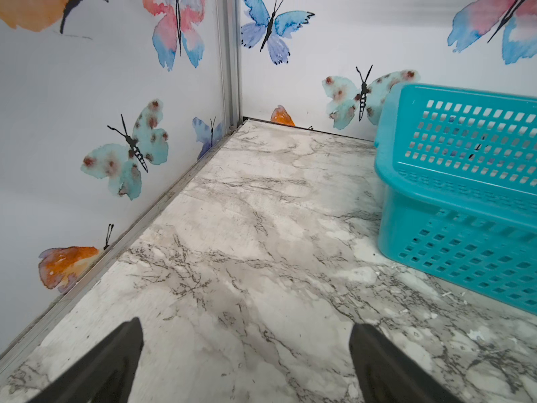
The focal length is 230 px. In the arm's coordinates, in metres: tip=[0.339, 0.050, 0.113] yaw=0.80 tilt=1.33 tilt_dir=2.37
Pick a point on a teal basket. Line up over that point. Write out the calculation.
Teal basket: pixel (478, 209)
Spot straight below the gripper: (244, 398)
Offset right in the picture ≈ 0.147 m
Offset up in the picture ≈ 0.068 m
Picture right, in the arm's axes = (cos(yaw), sin(yaw)) = (cos(0.80), sin(0.80)) = (0.697, 0.717)
Picture up, in the arm's axes = (-sin(yaw), cos(yaw)) = (-0.717, 0.697)
Move = offset right * picture right + offset up * picture up = 0.147 * (0.697, 0.717) + 0.068 * (-0.717, 0.697) = (0.054, 0.153) m
New position = tip + move = (0.339, 0.050) + (0.054, 0.153) = (0.393, 0.203) m
Distance to move = sqrt(0.054^2 + 0.153^2) = 0.162 m
Lined up to begin with (within 0.02 m)? 0.162 >= 0.02, so no
